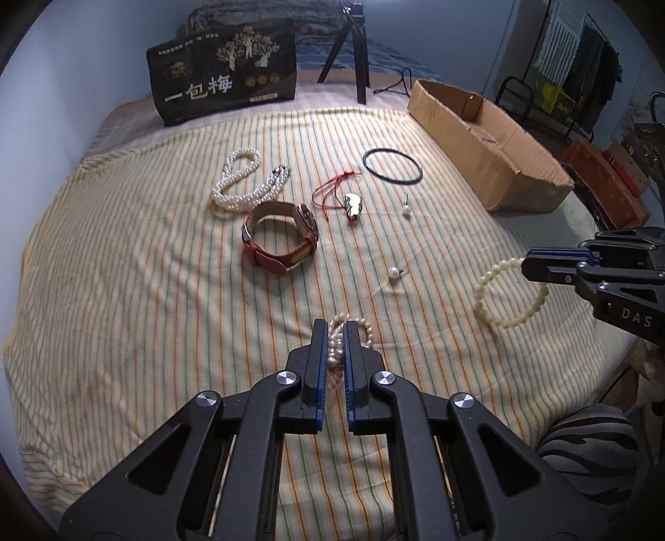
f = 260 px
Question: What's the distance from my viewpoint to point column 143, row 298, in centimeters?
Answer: 16.3cm

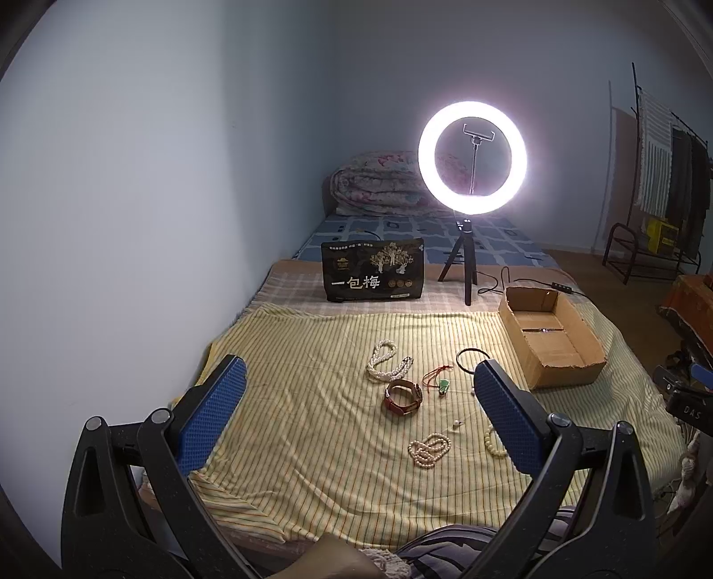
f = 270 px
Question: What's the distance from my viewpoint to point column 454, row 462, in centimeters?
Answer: 29.7cm

